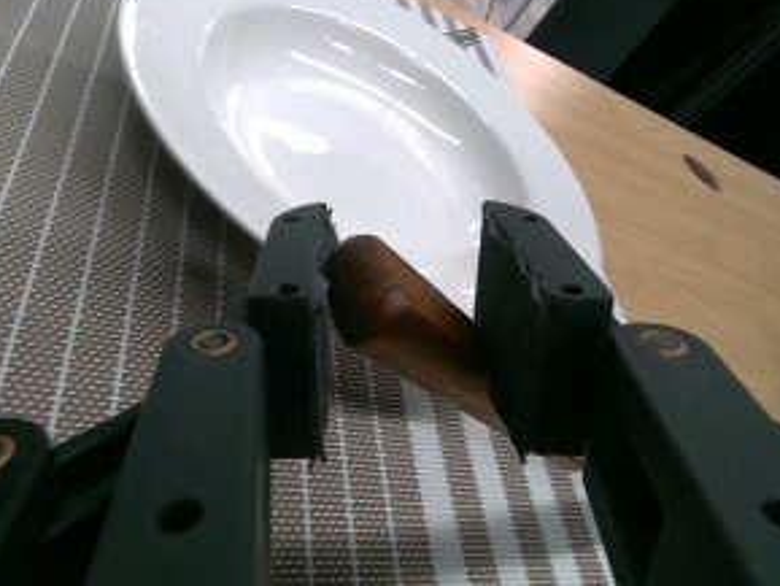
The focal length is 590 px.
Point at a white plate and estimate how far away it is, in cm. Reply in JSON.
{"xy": [314, 98], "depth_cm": 26.3}
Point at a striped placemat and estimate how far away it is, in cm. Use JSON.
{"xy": [44, 249], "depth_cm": 15.9}
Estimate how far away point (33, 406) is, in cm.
13.3
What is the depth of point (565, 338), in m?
0.079
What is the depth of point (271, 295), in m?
0.080
